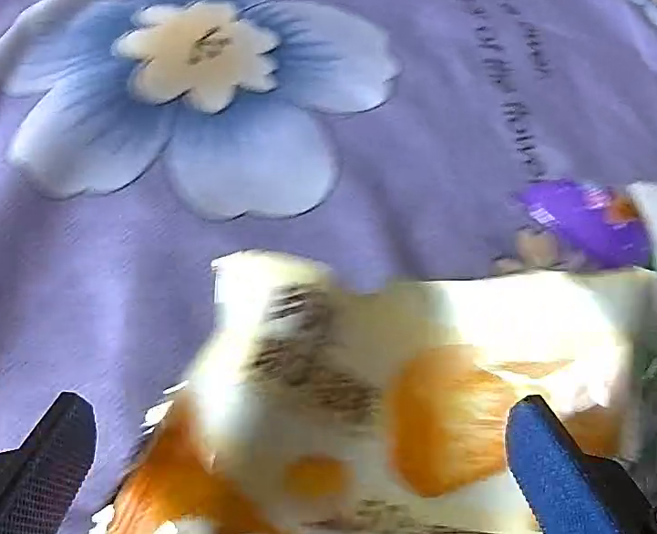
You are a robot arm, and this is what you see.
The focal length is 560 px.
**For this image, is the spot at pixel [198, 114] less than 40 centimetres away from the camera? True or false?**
true

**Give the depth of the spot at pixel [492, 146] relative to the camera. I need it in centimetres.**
It's roughly 23.1 centimetres from the lens.

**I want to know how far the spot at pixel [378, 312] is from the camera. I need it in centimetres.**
13.5 centimetres, roughly.

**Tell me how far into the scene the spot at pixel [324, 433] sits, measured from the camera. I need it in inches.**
Around 4.8 inches.

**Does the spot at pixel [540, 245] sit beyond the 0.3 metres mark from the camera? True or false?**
false

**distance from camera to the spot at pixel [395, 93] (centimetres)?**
23.1 centimetres.

